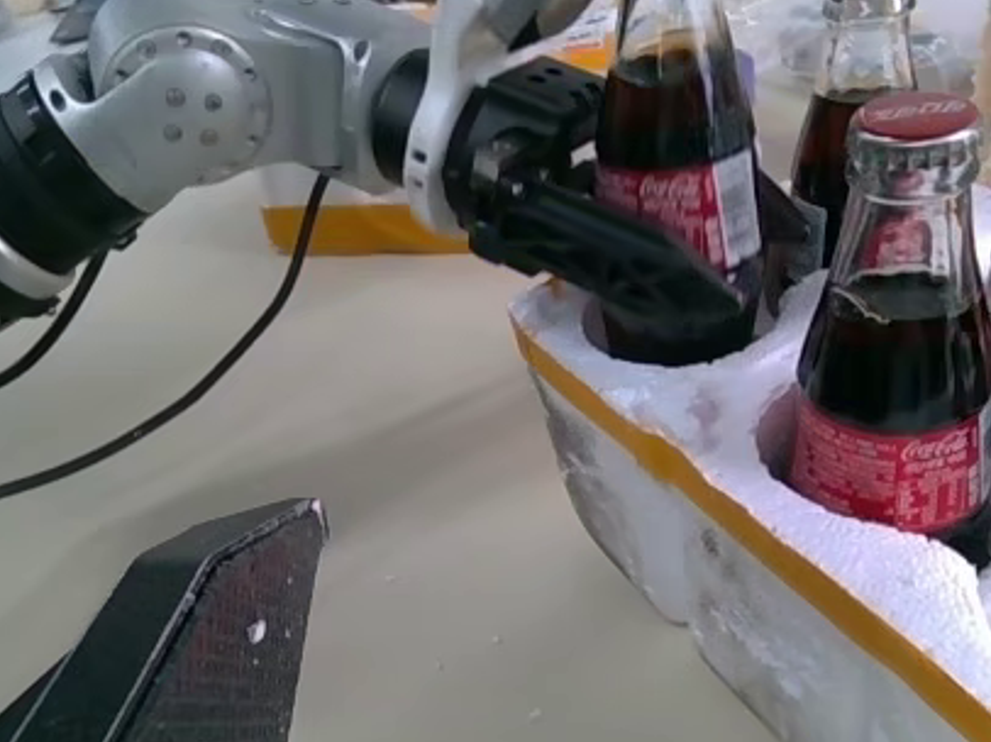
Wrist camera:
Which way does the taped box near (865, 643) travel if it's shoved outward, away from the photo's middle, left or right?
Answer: right
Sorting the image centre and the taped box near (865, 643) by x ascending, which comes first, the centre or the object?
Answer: the centre
